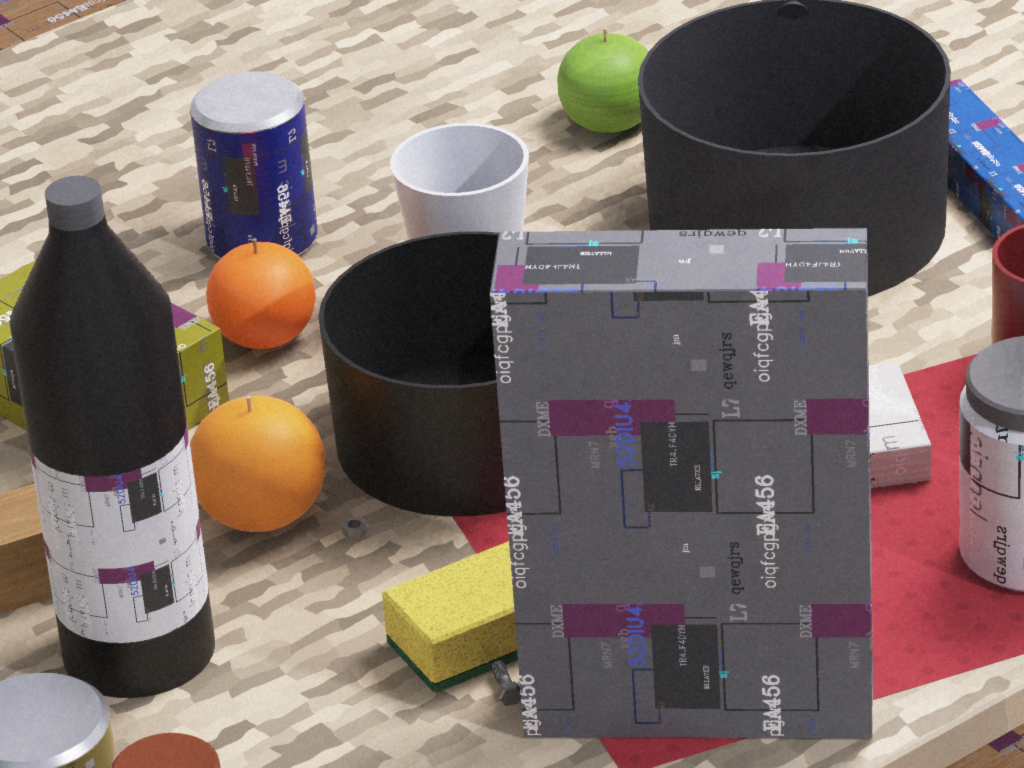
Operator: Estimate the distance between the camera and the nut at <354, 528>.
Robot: 240 cm.
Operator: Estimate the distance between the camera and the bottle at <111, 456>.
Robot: 220 cm.
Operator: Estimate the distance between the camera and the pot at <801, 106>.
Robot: 272 cm.
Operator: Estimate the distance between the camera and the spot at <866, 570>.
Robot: 216 cm.
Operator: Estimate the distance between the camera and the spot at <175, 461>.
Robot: 223 cm.
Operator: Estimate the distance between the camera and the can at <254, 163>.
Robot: 261 cm.
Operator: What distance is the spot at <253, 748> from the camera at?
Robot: 225 cm.
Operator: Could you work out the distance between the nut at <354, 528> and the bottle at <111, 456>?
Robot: 24 cm.
